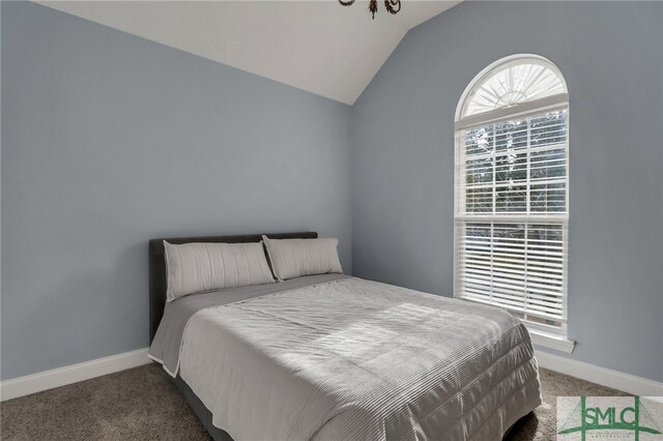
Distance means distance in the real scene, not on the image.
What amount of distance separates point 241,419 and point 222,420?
0.60 feet

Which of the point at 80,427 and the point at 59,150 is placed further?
the point at 59,150

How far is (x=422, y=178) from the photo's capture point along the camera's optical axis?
10.8 ft

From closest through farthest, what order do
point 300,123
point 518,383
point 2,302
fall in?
point 518,383 < point 2,302 < point 300,123

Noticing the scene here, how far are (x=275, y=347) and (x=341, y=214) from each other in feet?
8.74

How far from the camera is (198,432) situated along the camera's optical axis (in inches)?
68.8

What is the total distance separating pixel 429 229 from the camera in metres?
3.25

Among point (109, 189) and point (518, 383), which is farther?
point (109, 189)

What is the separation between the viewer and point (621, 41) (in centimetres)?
216

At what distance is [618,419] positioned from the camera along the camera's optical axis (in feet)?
6.19

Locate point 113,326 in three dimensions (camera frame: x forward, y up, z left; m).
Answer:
(2.43, -0.80, 1.63)

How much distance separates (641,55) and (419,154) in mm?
1700

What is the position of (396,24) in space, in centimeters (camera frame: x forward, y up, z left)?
(327, 198, -65)

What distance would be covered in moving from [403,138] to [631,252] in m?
2.09

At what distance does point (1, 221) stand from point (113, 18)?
1573mm

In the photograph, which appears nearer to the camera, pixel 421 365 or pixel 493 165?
pixel 421 365

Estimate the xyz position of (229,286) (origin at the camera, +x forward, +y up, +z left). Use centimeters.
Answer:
(250, -51, 78)

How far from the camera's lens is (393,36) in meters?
3.38

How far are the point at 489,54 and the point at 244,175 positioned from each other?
2432 mm

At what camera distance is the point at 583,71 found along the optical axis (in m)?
2.31

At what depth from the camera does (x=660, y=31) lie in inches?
79.8

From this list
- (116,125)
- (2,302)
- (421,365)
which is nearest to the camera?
(421,365)

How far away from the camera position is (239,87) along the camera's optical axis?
3.06m
